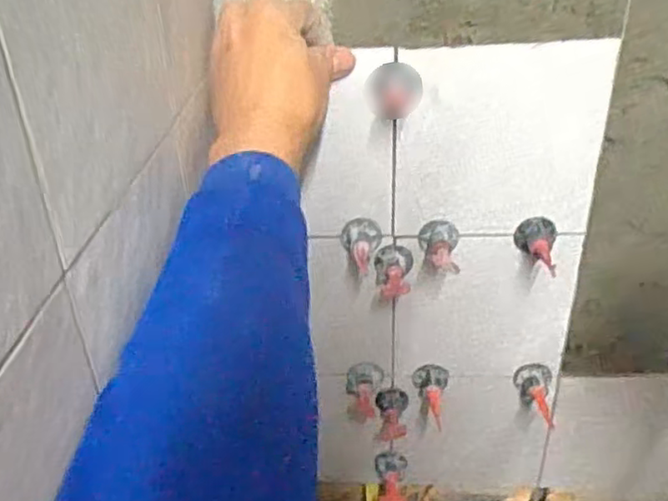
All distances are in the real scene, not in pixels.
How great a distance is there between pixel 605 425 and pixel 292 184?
47.3 centimetres

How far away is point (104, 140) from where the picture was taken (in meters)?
0.246

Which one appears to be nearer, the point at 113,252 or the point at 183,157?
the point at 113,252

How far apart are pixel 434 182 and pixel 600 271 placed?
172 millimetres

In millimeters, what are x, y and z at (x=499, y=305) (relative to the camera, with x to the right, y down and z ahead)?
(144, 48, 572)

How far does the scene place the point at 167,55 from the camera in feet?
1.079

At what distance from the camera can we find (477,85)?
0.471 m

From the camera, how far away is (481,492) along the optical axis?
688mm

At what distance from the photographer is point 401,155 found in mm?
497

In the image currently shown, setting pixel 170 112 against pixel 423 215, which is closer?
pixel 170 112

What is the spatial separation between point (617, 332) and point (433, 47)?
31.4 cm

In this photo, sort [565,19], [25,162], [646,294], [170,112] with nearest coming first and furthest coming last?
1. [25,162]
2. [170,112]
3. [565,19]
4. [646,294]

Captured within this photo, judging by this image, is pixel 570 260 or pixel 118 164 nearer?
pixel 118 164

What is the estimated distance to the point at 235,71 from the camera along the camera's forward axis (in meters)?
0.383

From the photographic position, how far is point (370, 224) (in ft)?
1.722

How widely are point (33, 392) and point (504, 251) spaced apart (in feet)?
1.380

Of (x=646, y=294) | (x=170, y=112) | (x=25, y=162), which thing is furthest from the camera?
(x=646, y=294)

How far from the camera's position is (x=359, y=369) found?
0.606 metres

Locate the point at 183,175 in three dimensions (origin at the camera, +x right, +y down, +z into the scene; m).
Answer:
(-0.087, -0.043, 0.362)

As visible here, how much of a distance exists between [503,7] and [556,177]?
134mm

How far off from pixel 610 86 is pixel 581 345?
0.242 meters

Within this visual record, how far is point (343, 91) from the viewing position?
18.46 inches

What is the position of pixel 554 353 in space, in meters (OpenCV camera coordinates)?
(0.197, 0.093, 0.593)
